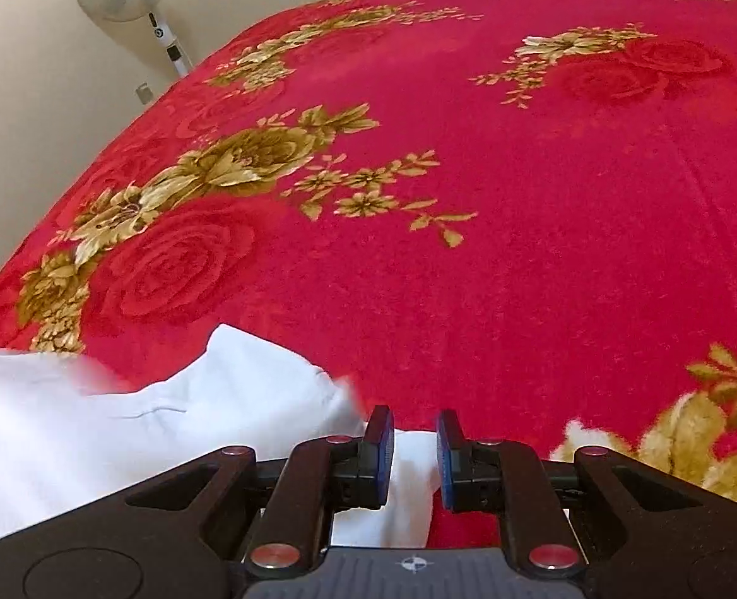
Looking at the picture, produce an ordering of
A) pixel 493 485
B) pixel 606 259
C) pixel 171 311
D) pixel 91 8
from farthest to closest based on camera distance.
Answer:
pixel 91 8 > pixel 171 311 > pixel 606 259 > pixel 493 485

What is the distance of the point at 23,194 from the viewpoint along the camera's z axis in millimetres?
1424

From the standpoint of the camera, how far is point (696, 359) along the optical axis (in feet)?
0.669

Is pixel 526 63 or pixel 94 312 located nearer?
pixel 94 312

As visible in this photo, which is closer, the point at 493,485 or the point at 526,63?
the point at 493,485

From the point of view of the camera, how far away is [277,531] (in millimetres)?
63

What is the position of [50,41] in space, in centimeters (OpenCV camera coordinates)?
(-134.0, -105.2, 140.2)

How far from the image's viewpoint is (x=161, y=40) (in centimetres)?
171.9

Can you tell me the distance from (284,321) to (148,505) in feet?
0.817

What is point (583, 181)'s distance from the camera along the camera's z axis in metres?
0.329

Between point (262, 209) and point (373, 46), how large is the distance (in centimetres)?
46.5

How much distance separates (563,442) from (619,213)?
0.590ft

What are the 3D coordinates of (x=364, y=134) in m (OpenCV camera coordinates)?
(-0.007, -0.176, 0.485)

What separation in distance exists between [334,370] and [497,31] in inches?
24.71

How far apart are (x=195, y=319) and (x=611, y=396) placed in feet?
0.973

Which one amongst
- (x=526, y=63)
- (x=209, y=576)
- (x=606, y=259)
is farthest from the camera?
(x=526, y=63)

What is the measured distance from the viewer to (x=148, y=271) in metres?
0.432

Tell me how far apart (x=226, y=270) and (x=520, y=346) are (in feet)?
0.813

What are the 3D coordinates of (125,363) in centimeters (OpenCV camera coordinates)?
(-19.9, 5.1, 34.8)

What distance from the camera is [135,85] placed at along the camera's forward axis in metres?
1.851

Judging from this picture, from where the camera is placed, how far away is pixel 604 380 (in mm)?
216

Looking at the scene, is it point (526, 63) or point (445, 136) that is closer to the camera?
point (445, 136)

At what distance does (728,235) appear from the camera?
25.1cm
